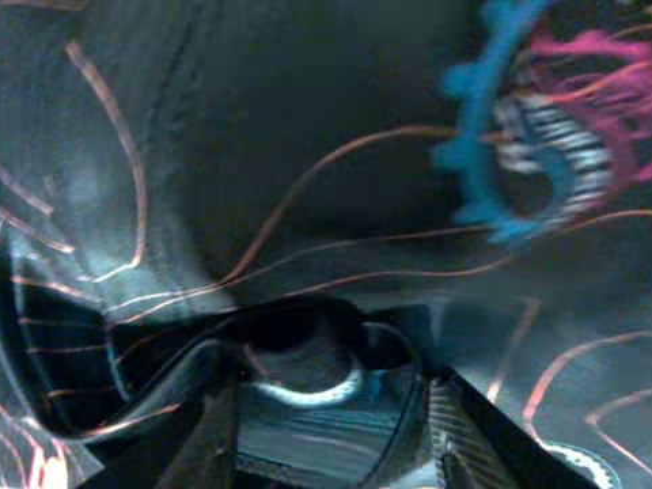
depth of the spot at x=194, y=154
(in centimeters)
Roughly 9.3 centimeters from the viewpoint.
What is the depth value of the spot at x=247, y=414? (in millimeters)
It's 109 millimeters away.
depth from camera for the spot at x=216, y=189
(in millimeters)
That's 96 millimeters.
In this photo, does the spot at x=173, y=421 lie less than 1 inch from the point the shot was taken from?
no
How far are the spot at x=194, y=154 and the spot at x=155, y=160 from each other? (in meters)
Somewhere around 0.009 meters.
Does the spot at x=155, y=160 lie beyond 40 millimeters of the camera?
yes
